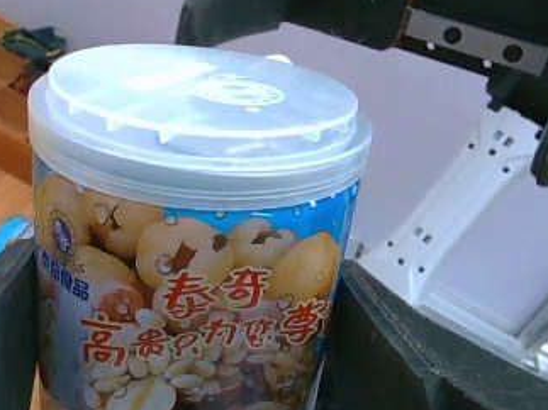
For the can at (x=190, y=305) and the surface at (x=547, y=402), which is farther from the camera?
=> can at (x=190, y=305)
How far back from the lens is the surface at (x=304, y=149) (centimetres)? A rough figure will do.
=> 10
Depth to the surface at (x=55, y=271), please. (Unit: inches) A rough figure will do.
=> 4
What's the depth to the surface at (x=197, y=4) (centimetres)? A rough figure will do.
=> 17
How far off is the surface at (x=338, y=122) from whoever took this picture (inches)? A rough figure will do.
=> 4
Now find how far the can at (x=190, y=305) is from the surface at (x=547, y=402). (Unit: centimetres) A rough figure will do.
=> 5
